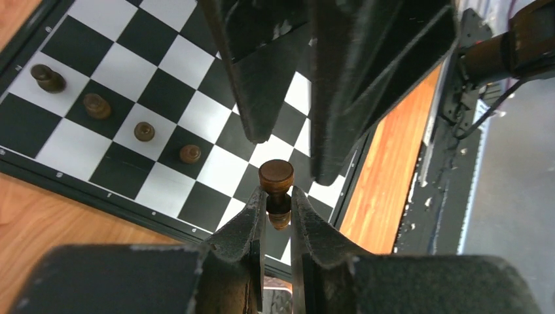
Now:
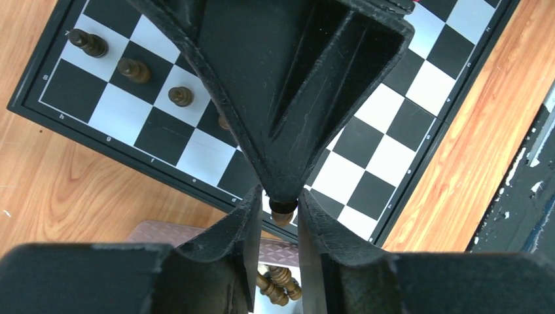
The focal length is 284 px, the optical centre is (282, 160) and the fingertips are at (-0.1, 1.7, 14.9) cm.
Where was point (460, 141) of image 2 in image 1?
[374, 169]
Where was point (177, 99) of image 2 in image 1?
[144, 132]
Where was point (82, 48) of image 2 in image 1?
[40, 83]
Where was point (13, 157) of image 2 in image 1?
out of view
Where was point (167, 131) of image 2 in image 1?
[126, 165]
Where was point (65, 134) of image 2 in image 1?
[7, 171]
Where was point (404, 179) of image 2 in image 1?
[338, 201]
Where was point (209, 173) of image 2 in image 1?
[168, 205]
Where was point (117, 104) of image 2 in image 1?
[72, 139]
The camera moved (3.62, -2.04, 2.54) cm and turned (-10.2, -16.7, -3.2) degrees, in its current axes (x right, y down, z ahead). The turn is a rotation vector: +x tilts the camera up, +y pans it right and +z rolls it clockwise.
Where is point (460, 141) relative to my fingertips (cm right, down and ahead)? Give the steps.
In image 1: (374, 169)
Lens distortion: small, but there's too little parallax to triangulate reliably
Estimated depth ~ 28.1 cm
Right of the camera ~ 17.8 cm
Down from the camera ~ -1.8 cm
From the fingertips = (right, down, depth) - fingertips = (17.8, -1.8, 28.1) - (-0.1, 1.7, 14.9) = (17.9, -3.5, 13.2) cm
If I closed now, would that point be between the fingertips? no
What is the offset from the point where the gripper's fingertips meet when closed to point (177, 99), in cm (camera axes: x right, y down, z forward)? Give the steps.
In image 1: (144, 132)
Lens distortion: small
Corrected for the turn = (144, 132) rotated by (10.2, 16.7, 3.2) degrees = (236, 79)
Parallax in x = 236 - 177 = 59 px
Pixels from centre = 236 - 282 = -46 px
Depth = (focal length * move right - pixels from centre * move ahead) / parallax = (284 * 3.62 - (-46) * 2.54) / 59 = (1028.08 - (-116.84)) / 59 = 1144.92 / 59 = 19.4 cm
Right of the camera = (x - centre x) * depth / focal length = (177 - 282) * 19.4 / 284 = -7.2 cm
Down from the camera = (y - centre y) * depth / focal length = (99 - 160) * 19.4 / 284 = -4.2 cm
From the fingertips = (right, down, depth) - fingertips = (-7.2, -4.2, 19.4) - (-0.1, 1.7, 14.9) = (-7.1, -5.9, 4.5) cm
If I closed now, would that point be between the fingertips? no
